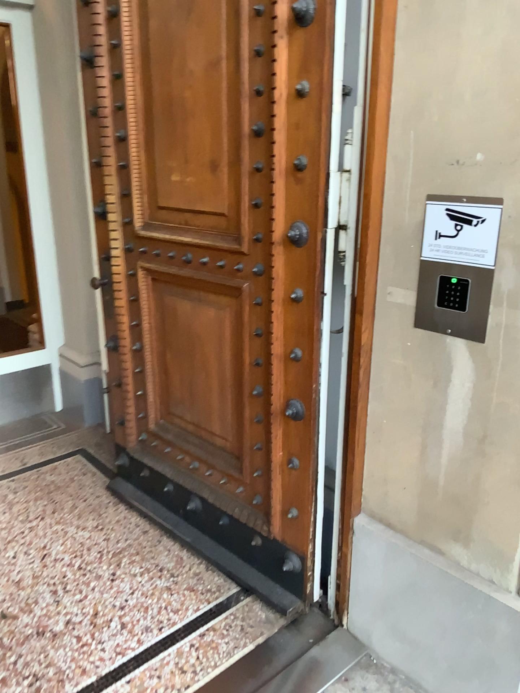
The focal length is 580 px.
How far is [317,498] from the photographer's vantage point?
1.89m

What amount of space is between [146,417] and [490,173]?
1.72m

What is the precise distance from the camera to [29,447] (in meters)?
3.14

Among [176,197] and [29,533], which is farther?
[29,533]

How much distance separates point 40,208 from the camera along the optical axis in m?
3.31

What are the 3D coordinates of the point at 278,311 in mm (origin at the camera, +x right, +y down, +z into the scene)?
(63, -87, 1823)

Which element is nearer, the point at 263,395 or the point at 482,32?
the point at 482,32

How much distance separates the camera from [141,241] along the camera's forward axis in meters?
2.28

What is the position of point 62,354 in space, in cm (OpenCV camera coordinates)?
(-121, 10, 356)

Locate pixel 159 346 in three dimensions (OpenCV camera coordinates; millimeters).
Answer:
(-409, 31, 2381)

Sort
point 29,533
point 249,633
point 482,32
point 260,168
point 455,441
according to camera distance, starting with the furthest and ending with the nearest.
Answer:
1. point 29,533
2. point 249,633
3. point 260,168
4. point 455,441
5. point 482,32

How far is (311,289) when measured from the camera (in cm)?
171

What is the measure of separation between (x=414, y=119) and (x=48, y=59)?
7.70 feet

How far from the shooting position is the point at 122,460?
3.01m

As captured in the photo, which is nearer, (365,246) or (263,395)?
(365,246)

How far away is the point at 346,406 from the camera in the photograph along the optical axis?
1767 millimetres

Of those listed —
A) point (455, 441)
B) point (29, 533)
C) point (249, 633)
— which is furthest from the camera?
point (29, 533)

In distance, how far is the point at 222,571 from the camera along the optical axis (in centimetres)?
223

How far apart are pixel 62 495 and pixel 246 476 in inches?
42.5

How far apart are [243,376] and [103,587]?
3.16ft

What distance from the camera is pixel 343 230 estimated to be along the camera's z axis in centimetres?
165

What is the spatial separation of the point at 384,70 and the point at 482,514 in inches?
47.0

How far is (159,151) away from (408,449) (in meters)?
1.36
